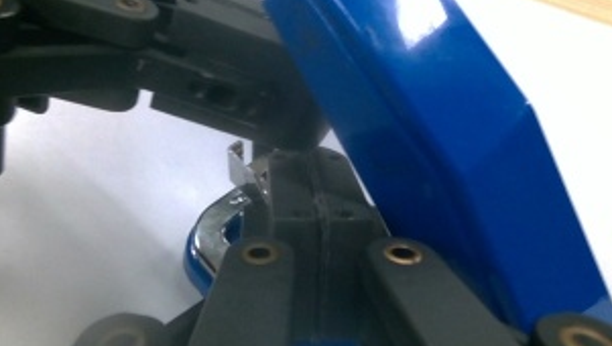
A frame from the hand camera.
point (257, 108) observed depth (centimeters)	7.7
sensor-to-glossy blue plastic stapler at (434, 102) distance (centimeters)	7.6
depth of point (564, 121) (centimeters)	20.2
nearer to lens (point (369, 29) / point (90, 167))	point (369, 29)
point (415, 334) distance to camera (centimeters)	6.4
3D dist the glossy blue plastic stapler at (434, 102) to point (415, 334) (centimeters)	3.7
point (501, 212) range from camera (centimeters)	8.0
